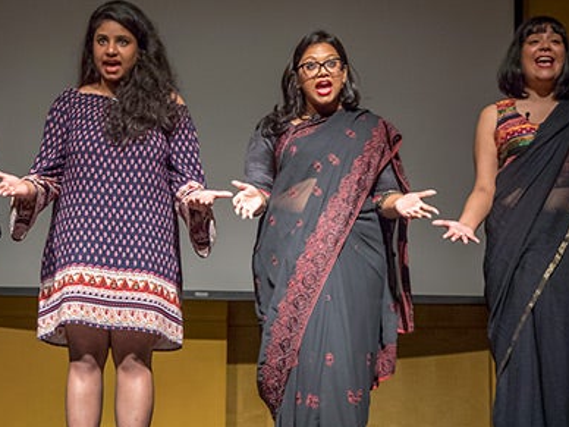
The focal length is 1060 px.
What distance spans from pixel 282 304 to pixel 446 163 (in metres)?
1.87

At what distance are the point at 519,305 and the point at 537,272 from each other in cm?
10

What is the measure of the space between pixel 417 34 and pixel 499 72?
144cm

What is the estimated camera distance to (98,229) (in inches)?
109

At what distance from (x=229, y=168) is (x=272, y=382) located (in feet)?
5.97

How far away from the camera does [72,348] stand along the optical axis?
2823 millimetres

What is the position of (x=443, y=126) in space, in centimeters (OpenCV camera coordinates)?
(67, -37, 452)

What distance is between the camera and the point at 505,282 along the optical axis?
2898mm

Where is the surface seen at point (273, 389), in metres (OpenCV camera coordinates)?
(-0.03, 0.47, 2.81)

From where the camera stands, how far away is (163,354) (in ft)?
15.3

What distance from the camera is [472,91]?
14.9 ft

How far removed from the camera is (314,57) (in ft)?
9.71

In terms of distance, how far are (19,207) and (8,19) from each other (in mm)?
1969

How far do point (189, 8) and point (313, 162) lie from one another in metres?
1.91

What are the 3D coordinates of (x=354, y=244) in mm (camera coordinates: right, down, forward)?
(187, 83, 2865)

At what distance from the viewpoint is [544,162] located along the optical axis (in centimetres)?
295

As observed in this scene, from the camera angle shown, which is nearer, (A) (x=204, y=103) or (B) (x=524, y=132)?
(B) (x=524, y=132)

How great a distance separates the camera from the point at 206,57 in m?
4.57

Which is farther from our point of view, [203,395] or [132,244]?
[203,395]

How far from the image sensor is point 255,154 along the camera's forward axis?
10.0 feet

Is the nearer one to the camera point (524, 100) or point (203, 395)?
point (524, 100)
